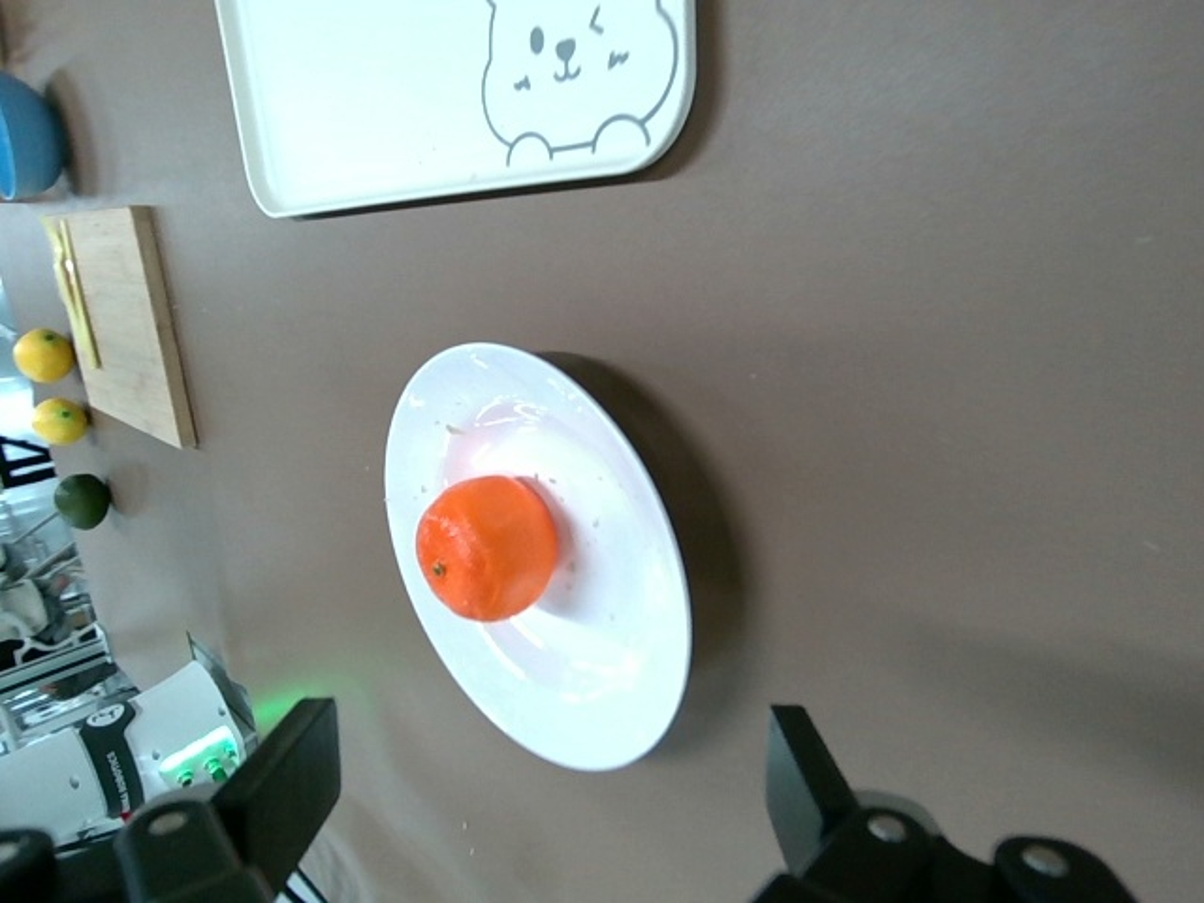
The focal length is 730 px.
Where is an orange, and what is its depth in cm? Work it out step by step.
Position in the image: (486, 550)
Endpoints: (466, 483), (511, 616)
Apparent size = √((511 − 466)² + (616 − 483)²) = 140 px
Actual size ≈ 7.1 cm
Depth = focal length × actual size / apparent size = 730 × 7.1 / 140 = 37.0 cm
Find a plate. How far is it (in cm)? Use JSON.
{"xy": [584, 672], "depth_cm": 39.1}
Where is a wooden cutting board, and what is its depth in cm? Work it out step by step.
Position in the image: (136, 386)
Endpoints: (100, 211), (143, 429)
Apparent size = √((143 − 100)² + (429 − 211)²) = 222 px
Actual size ≈ 23.5 cm
Depth = focal length × actual size / apparent size = 730 × 23.5 / 222 = 77.3 cm
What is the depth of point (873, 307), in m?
0.251
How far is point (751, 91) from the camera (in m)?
0.261
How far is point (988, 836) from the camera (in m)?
0.269
